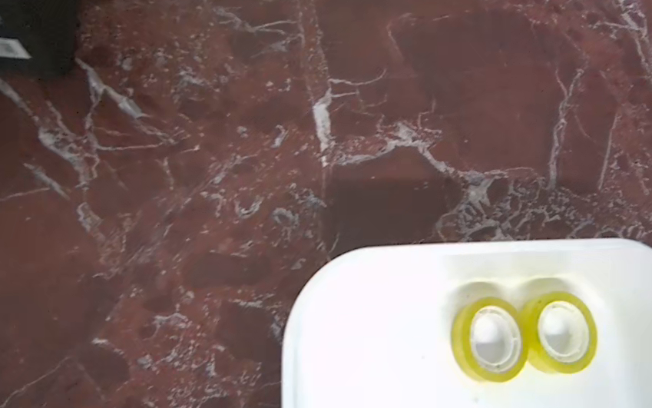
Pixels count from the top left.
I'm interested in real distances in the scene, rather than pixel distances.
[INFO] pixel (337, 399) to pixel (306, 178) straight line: 5 in.
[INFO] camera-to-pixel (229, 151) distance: 14 in.
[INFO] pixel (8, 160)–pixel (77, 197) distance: 2 in.
